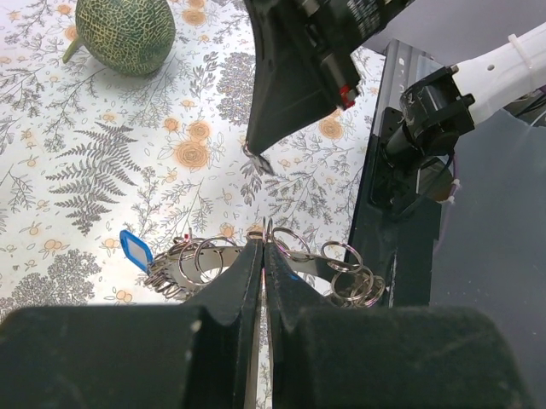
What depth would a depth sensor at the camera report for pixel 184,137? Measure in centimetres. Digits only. 45.7
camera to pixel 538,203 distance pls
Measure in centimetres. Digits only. 56.3
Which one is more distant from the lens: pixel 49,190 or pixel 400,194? pixel 400,194
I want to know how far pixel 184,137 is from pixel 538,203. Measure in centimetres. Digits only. 59.2
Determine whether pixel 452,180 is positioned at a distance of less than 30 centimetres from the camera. No
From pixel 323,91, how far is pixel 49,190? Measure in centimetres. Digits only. 32.9
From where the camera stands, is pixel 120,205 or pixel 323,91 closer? pixel 323,91
